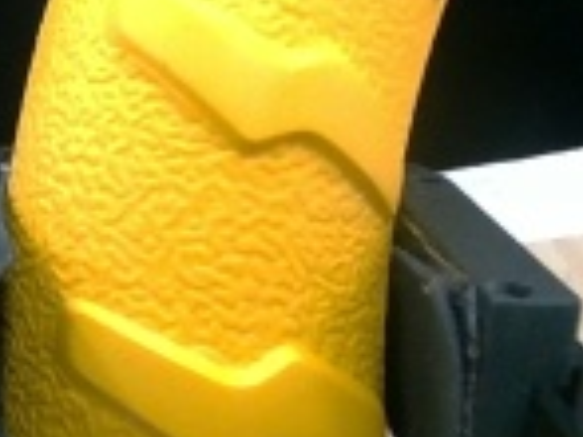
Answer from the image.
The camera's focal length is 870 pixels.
distance camera the point at (93, 93)
A: 4.2 centimetres
B: 7.8 centimetres
B
what's the real distance the point at (343, 224) to the point at (105, 307)
A: 3.6 centimetres
B: 2.3 centimetres
B
The point at (343, 224) and the point at (573, 121): which of them is farther from the lens?
A: the point at (573, 121)
B: the point at (343, 224)
A
What's the depth of the point at (255, 256) in this frame?
A: 7.9 centimetres
B: 17.1 centimetres
A
If you measured straight from the point at (93, 93) to the point at (255, 256) with a ruler, what would you get?
2.1 centimetres.
Say the depth of the point at (176, 216).
A: 24.2 centimetres
B: 13.7 centimetres
C: 7.7 centimetres
C
